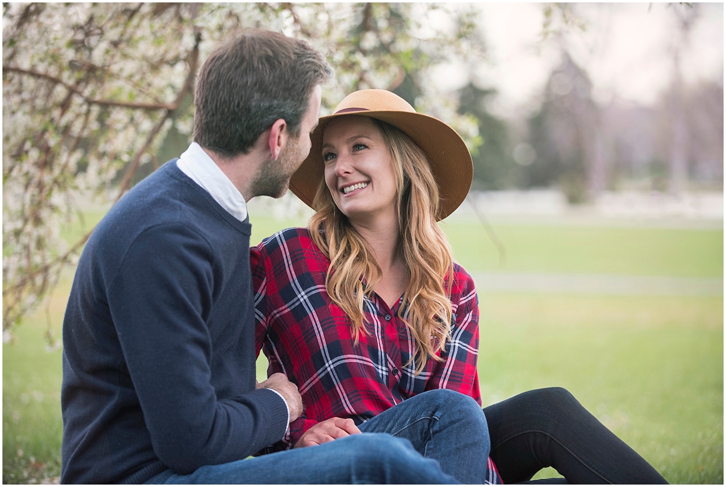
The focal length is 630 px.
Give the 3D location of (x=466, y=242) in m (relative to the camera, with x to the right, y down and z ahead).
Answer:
(4.67, -0.07, 28.28)

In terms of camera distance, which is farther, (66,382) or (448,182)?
(448,182)

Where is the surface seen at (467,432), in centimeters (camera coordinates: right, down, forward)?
(30, 55, 182)

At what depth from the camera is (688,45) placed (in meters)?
25.6

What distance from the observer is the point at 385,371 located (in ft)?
7.16

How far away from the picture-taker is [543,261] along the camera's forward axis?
2325 centimetres

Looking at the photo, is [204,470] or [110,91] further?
[110,91]

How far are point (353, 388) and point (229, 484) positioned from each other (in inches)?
27.5

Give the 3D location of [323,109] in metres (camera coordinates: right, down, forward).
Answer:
(-0.25, -0.83, 3.90)

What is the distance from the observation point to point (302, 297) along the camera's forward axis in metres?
2.18

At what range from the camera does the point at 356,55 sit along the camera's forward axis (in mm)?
3676

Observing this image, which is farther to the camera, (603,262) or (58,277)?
(603,262)

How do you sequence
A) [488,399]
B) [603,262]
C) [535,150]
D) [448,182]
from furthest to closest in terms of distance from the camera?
1. [535,150]
2. [603,262]
3. [488,399]
4. [448,182]

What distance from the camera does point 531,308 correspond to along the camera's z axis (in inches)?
556

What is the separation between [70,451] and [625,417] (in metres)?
5.72

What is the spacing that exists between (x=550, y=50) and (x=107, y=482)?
4.47m

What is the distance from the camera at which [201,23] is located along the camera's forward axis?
10.8ft

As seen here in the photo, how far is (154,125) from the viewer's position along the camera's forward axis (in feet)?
13.0

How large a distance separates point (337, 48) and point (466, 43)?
2.68 feet

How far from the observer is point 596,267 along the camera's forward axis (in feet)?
72.9

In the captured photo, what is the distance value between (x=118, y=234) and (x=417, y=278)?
1.18 meters

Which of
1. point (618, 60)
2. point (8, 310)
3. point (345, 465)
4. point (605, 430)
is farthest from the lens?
point (618, 60)

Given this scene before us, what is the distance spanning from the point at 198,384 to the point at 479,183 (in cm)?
3921
